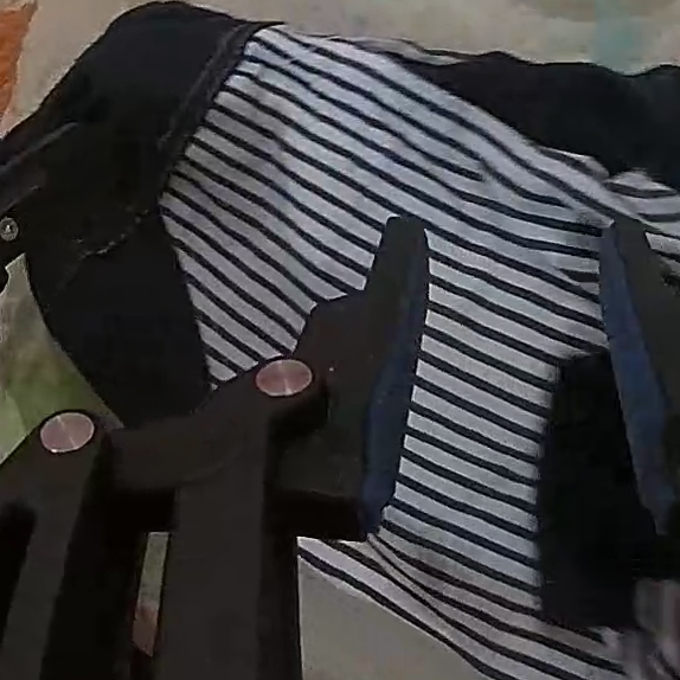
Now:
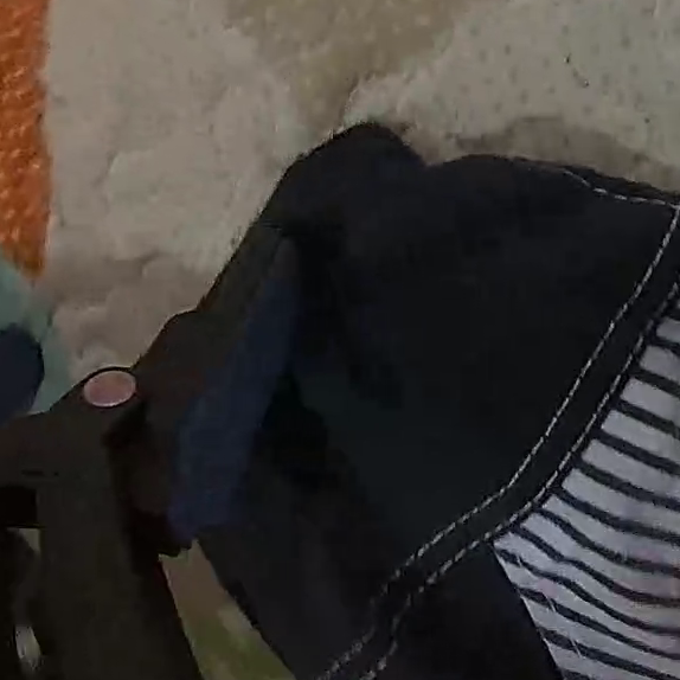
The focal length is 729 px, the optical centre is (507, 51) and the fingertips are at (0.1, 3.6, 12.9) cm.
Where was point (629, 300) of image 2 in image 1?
[207, 67]
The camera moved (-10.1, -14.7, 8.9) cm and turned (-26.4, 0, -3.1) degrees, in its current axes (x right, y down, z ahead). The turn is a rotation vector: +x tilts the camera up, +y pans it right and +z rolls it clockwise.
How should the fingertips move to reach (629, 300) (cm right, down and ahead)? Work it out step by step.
In image 1: (207, 67)
Lens distortion: significant, but it mostly cancels in the depth
Corrected for the turn = (207, 67) rotated by (26.4, 0, 3.1) degrees = (183, -310)
Shift in y = -310 - 300 = -610 px
Pixels from centre = -310 - 51 = -361 px
Depth = (focal length × move down - pixels from centre × move ahead) / shift = (729 × (-14.7) - (-361) × 8.9) / (-610) = (-10716.3 - (-3212.9)) / (-610) = -7503.4 / (-610) = 12.3 cm
Right of the camera ≈ 2.2 cm
Down from the camera ≈ 4.4 cm
Offset = (right, down, depth) - fingertips = (2.2, 4.4, 12.3) - (0.1, 3.6, 12.9) = (2.1, 0.8, -0.6) cm
Between the fingers? maybe
